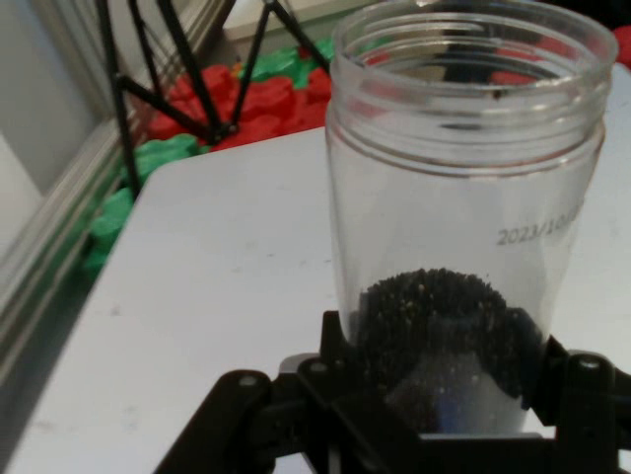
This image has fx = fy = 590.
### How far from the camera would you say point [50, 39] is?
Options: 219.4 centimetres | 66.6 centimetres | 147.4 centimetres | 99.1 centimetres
99.1 centimetres

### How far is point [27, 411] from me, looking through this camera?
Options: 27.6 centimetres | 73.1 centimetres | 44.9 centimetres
73.1 centimetres

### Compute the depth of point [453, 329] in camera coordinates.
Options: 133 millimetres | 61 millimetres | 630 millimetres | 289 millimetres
133 millimetres

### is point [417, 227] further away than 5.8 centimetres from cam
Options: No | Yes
Yes

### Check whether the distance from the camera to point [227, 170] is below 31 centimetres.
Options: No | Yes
No

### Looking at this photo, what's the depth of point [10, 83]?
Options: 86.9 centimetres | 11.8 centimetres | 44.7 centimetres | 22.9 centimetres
86.9 centimetres

